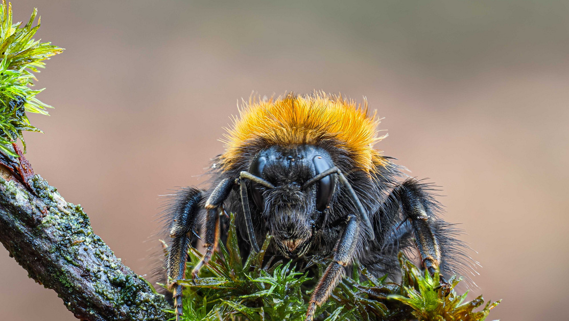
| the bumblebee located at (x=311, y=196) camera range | 4.0 centimetres |
